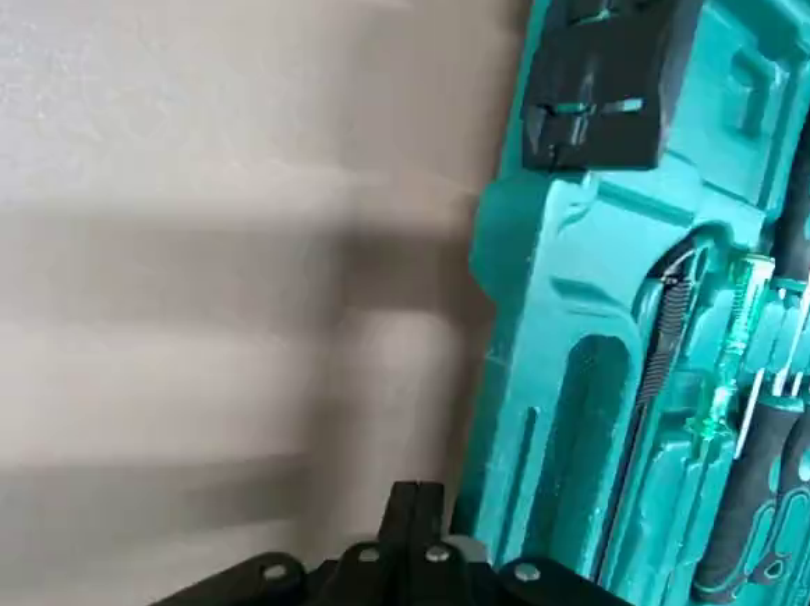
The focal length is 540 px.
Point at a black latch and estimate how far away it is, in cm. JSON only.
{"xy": [608, 67], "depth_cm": 11.8}
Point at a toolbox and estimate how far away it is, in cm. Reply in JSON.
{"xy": [683, 248], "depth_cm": 17.9}
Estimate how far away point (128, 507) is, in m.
0.151
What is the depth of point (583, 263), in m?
0.142
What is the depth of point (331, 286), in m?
0.164
